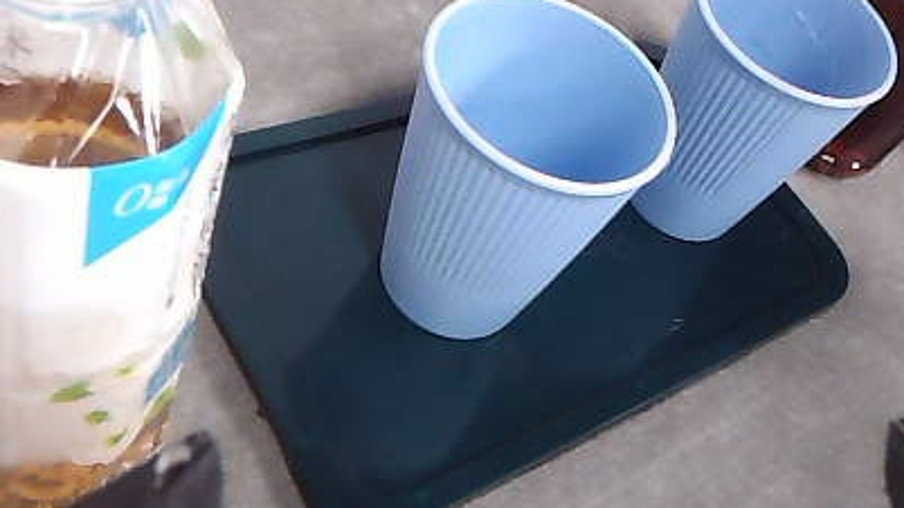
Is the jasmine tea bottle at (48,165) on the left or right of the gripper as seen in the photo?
left
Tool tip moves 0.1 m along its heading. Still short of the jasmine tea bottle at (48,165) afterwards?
no
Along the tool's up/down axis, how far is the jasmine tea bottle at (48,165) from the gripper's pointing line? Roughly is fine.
up 0.02 m
